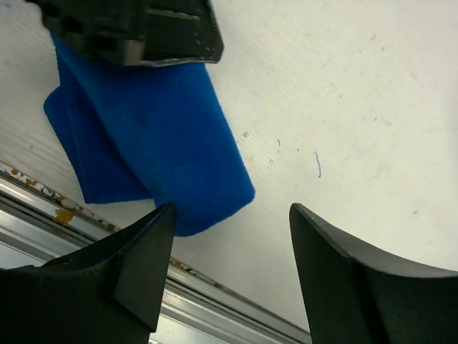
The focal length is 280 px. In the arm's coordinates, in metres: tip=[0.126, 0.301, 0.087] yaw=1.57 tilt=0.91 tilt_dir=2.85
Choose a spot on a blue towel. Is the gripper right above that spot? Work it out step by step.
Blue towel: at (150, 129)
Going straight down, the gripper lands at: (221, 206)
Offset right in the picture ≈ -0.040 m
Offset up in the picture ≈ 0.044 m
Picture right, in the arm's axes = (cos(yaw), sin(yaw)) = (cos(1.57), sin(1.57)) = (0.001, 1.000)
Picture up, in the arm's axes = (-sin(yaw), cos(yaw)) = (-1.000, 0.001)
Move = offset right · picture right + offset up · picture up = -0.040 · (0.001, 1.000) + 0.044 · (-1.000, 0.001) = (-0.044, -0.040) m
New position = tip + move = (0.126, 0.301) + (-0.044, -0.040) = (0.082, 0.261) m
Distance to move = √((-0.044)² + (-0.040)²) = 0.059 m
Lined up (within 0.02 m)? 0.059 ≥ 0.02, so no
